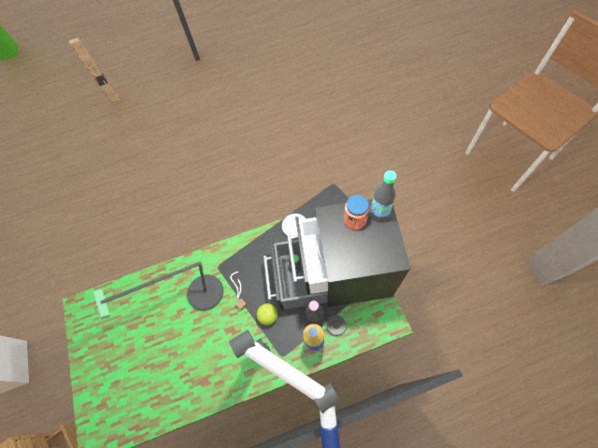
How far does the jar at pixel (356, 212) sit from the bottle at pixel (314, 314)?
Answer:
38 cm
Can you measure the point at (360, 391) to the point at (539, 140)?
Answer:
166 cm
For this image, is the jar at pixel (356, 212) less than 47 cm away from the camera?
Answer:
no
When you look at this picture and think about how far things are from the camera, which would you say is nearer, the point at (481, 285) or the bottle at pixel (314, 314)?
Answer:
the bottle at pixel (314, 314)
Which is more close to camera, the point at (421, 291) or the point at (272, 363)?
Answer:
the point at (272, 363)
I'd like the distance from the camera to the point at (322, 427).
Answer:
102 cm
Which is closer: the point at (192, 282), the point at (539, 140)?
Answer:
the point at (192, 282)
